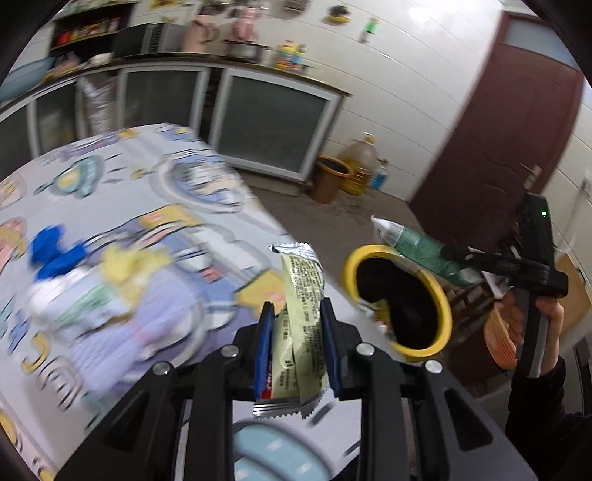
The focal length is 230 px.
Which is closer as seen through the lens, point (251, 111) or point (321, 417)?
point (321, 417)

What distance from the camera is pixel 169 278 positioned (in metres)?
0.19

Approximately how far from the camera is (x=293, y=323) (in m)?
0.11

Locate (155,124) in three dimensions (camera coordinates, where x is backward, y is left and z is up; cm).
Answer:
(-49.7, 41.1, 37.2)

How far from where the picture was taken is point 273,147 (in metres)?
1.22

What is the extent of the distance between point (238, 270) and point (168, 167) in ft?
0.91

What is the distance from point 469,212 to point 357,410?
174.7cm

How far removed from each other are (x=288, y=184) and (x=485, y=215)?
4.642ft

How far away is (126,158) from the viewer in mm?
351

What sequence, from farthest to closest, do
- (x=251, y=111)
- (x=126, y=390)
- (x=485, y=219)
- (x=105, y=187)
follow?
1. (x=485, y=219)
2. (x=251, y=111)
3. (x=105, y=187)
4. (x=126, y=390)

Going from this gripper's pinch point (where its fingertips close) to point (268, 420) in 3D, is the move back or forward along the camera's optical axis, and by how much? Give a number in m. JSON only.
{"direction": "forward", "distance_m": 0.031}

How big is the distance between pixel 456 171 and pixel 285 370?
2.07 m

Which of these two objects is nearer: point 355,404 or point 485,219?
point 355,404

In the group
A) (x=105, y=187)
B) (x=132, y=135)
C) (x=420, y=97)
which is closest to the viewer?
(x=105, y=187)

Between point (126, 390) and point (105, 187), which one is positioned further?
point (105, 187)

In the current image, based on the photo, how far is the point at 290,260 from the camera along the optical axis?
13.0 centimetres

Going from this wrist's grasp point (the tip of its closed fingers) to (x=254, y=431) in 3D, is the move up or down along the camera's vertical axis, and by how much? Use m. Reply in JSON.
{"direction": "down", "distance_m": 0.121}

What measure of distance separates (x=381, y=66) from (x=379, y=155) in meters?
0.81

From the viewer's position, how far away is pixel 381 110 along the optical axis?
1.49 meters

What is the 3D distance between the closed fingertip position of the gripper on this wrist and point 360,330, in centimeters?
17.5

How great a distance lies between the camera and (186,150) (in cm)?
44.0

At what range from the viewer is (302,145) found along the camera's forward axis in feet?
3.96

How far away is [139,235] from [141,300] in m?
0.13

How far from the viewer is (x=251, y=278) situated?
10.64 inches

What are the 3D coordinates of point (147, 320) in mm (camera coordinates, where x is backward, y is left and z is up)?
(-164, 132, -61)

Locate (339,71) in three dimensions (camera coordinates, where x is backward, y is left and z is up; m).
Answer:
(-1.276, -0.326, 1.334)

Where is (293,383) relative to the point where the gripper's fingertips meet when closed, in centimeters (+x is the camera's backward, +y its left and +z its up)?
(3.5, 0.1, -2.8)
